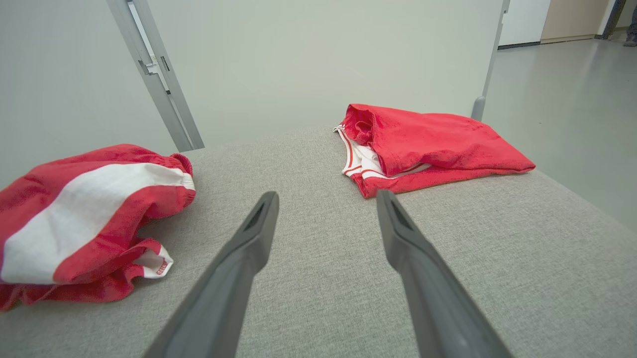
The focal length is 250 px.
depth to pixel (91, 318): 18.5 cm
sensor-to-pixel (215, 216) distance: 26.5 cm
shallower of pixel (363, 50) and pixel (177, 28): pixel (177, 28)
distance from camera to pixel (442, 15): 68.4 cm
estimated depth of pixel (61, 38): 53.3 cm
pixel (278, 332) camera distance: 16.9 cm
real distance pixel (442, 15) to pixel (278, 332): 85.4 cm
